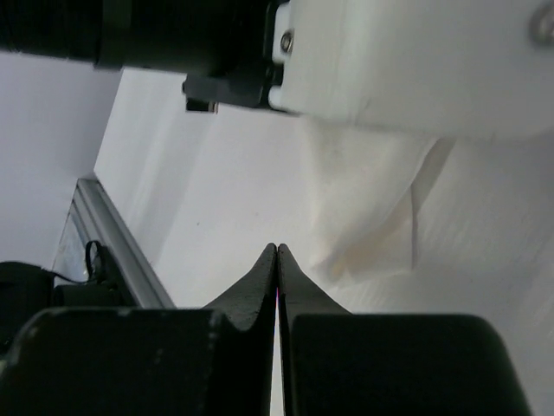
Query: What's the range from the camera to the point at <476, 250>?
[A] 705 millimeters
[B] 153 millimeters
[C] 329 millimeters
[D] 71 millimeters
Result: B
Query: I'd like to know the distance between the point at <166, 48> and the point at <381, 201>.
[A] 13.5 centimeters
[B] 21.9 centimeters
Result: A
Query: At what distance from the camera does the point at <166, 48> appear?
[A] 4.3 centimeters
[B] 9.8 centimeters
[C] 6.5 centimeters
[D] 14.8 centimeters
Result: B
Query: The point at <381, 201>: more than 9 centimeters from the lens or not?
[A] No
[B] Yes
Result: B
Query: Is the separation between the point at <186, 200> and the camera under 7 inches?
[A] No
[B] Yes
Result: A
